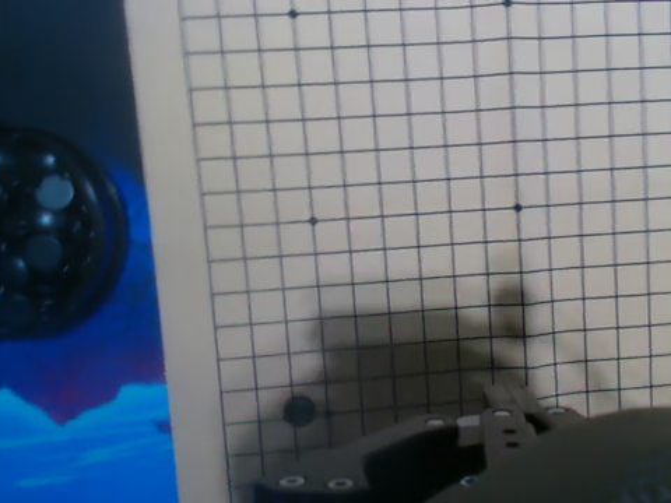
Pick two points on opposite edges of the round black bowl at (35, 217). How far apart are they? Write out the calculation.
Real size: about 12.1 cm
Edge pixels: (36, 132), (36, 337)
Size in the image = 337 - 132 = 205 px
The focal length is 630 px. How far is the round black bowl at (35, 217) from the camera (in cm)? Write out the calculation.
Distance = focal length * real size / size in the image = 630 * 12.1 / 205 = 37.2 cm
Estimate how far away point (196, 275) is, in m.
0.424
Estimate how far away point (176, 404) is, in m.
0.432
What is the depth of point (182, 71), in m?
0.410
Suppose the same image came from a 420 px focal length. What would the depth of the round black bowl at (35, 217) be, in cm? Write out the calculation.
Distance = focal length * real size / size in the image = 420 * 12.1 / 205 = 24.8 cm
